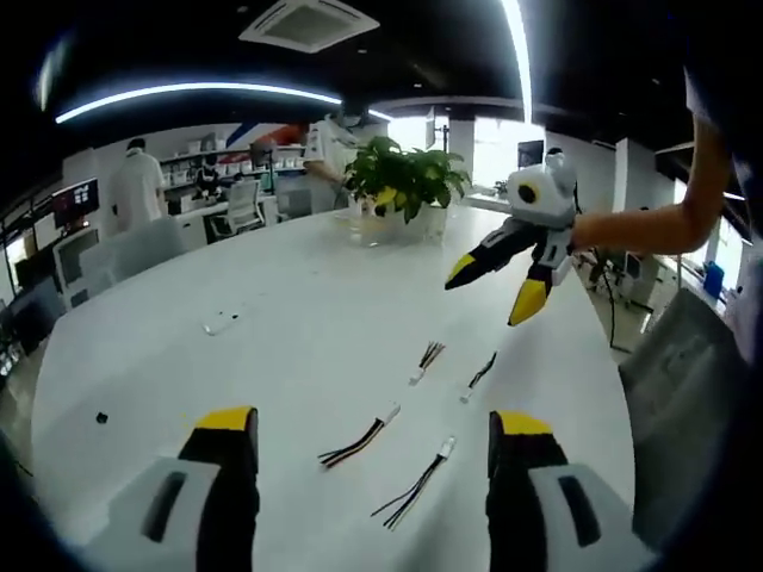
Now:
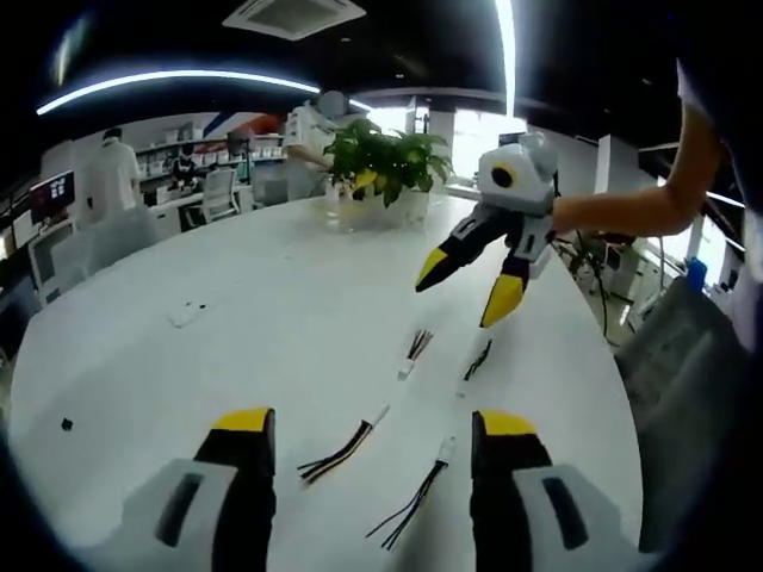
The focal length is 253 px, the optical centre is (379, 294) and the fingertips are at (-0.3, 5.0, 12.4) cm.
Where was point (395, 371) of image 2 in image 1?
[406, 377]
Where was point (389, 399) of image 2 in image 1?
[400, 401]
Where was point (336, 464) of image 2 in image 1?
[352, 453]
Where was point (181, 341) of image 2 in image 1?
[209, 348]
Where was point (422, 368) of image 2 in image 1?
[431, 376]
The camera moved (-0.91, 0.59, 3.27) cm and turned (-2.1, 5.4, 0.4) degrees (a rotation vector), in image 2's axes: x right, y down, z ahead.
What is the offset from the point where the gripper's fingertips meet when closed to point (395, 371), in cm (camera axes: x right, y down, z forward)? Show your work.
In image 1: (406, 377)
Lens distortion: too large to triangulate
Depth ≈ 23.5 cm
Right of the camera ≈ 1.5 cm
Down from the camera ≈ 7.4 cm
From the fingertips = (right, down, depth) − fingertips = (1.5, 7.4, 23.5) − (-0.3, 5.0, 12.4) = (1.8, 2.4, 11.1) cm
Between the fingers? no
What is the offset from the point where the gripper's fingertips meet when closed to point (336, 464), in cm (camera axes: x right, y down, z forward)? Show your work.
In image 1: (352, 453)
Lens distortion: too large to triangulate
Depth ≈ 14.7 cm
Right of the camera ≈ -3.0 cm
Down from the camera ≈ 11.9 cm
From the fingertips = (right, down, depth) − fingertips = (-3.0, 11.9, 14.7) − (-0.3, 5.0, 12.4) = (-2.7, 6.9, 2.3) cm
Between the fingers? no
